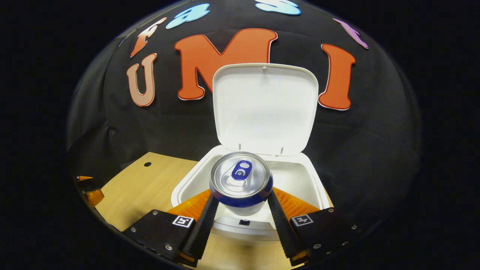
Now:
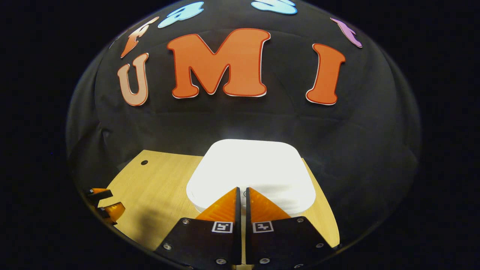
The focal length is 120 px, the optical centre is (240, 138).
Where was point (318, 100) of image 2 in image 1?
[330, 104]
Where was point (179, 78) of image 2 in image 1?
[185, 79]
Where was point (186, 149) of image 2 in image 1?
[192, 155]
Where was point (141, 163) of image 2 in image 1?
[144, 165]
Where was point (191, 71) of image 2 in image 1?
[198, 72]
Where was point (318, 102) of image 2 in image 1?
[331, 107]
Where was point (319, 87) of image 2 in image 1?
[331, 91]
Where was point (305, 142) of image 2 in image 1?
[318, 152]
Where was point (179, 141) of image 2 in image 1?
[184, 145]
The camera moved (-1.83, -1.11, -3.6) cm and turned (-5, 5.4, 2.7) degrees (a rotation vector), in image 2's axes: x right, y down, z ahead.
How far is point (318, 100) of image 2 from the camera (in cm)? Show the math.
Match in image 1: (330, 104)
Lens distortion: too large to triangulate
Depth by eye ≈ 36.8 cm
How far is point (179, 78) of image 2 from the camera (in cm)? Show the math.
Match in image 1: (185, 79)
Lens distortion: too large to triangulate
Depth by eye ≈ 34.5 cm
